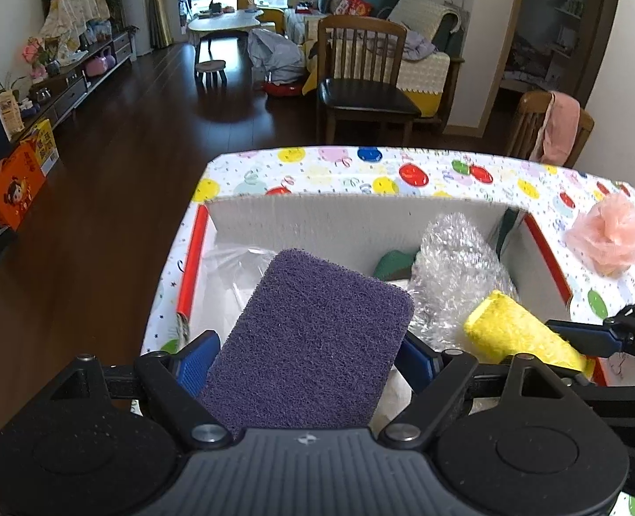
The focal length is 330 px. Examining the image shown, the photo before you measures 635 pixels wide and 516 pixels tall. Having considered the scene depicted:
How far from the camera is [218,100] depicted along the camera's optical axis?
2170 millimetres

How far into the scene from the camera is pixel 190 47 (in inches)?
126.48

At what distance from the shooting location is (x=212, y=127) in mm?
1900

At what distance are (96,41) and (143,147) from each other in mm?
1997

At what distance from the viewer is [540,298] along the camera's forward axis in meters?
0.225

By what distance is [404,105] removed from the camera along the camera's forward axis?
132.0 centimetres

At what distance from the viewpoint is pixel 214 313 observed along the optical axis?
0.205 metres

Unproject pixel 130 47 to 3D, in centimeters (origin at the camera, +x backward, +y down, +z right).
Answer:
(-280.6, -245.5, -214.3)

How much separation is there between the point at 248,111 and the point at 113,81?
1908 millimetres

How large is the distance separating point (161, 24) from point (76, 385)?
4611 mm

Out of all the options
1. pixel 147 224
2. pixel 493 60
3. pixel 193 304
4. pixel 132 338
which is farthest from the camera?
pixel 493 60

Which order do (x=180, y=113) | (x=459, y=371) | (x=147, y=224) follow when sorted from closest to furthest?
(x=459, y=371), (x=147, y=224), (x=180, y=113)

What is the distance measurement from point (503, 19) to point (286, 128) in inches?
61.59

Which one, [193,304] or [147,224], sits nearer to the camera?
[193,304]

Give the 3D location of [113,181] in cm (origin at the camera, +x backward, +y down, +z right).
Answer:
(-150.2, -40.9, -109.2)

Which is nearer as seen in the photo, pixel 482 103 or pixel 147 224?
pixel 147 224

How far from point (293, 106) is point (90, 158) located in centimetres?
139.9

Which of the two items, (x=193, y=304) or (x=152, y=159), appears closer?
(x=193, y=304)

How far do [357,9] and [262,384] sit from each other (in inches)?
122.44

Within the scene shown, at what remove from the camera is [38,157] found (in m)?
1.421

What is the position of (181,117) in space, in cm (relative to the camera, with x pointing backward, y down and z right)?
(-198.9, -96.5, -92.2)

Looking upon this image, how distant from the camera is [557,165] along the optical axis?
0.938m

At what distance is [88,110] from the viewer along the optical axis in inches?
84.08
